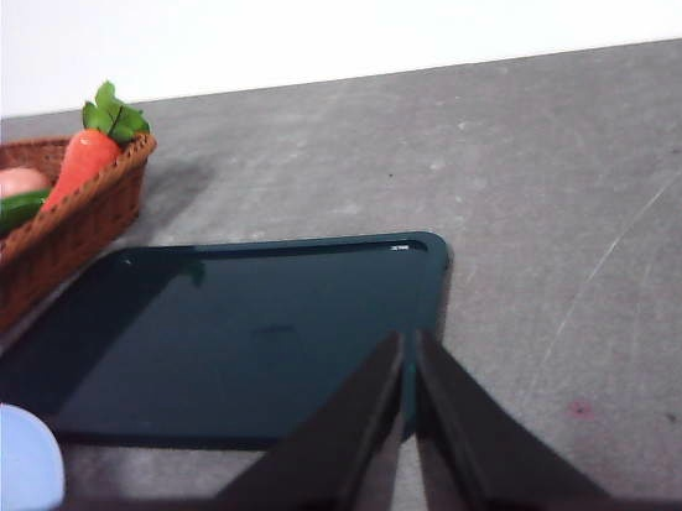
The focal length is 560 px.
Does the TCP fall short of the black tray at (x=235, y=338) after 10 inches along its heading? No.
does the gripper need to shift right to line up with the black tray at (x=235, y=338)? No.
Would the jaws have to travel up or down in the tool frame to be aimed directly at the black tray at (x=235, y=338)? Down.
